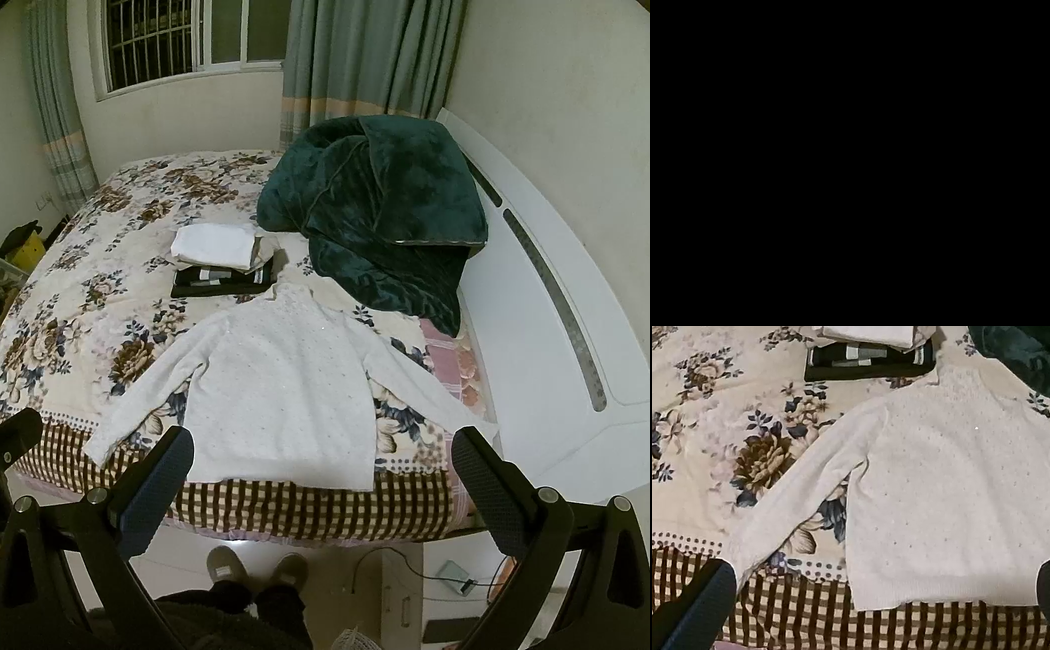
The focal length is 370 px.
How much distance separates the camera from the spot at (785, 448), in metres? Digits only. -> 0.839
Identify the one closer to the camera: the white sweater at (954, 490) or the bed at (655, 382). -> white sweater
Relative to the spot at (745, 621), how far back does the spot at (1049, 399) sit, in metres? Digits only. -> 0.169
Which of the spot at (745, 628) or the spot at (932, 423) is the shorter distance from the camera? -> spot at (745, 628)
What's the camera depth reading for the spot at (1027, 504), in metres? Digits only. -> 0.725
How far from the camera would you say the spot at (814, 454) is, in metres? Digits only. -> 0.821
